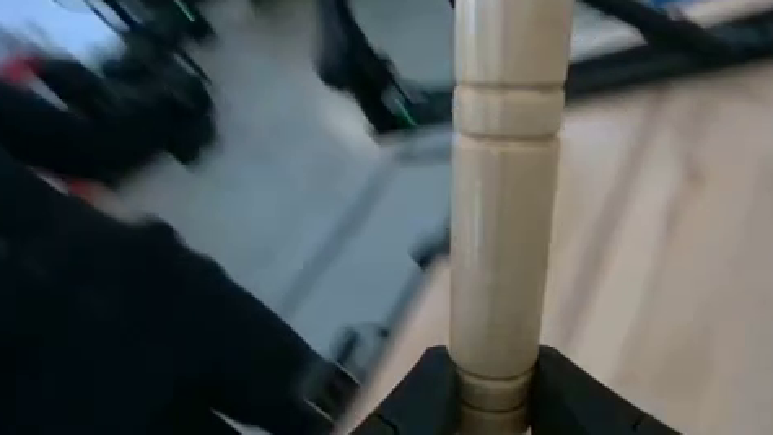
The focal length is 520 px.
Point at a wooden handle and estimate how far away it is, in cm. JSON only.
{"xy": [510, 13], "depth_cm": 7.2}
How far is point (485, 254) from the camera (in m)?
0.086
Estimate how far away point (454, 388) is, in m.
0.089
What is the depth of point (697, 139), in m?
0.472
